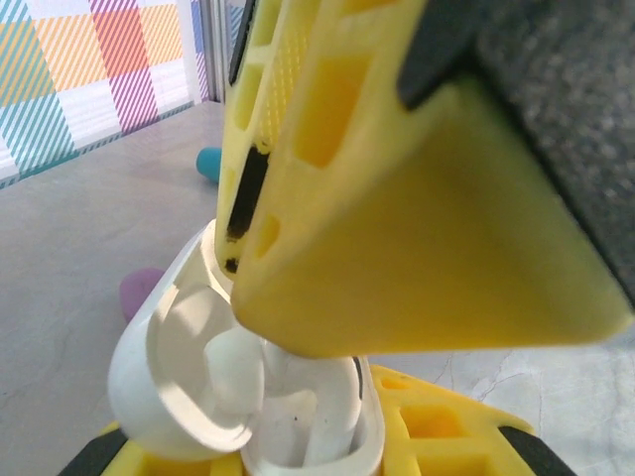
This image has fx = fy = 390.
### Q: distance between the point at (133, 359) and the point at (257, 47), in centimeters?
5.0

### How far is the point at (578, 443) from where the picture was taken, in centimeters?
26.9

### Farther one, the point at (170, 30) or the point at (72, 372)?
point at (170, 30)

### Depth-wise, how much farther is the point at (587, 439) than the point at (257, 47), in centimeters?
21.1

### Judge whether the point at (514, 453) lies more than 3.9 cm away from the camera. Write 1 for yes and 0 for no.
1

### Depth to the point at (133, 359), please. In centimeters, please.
5.5

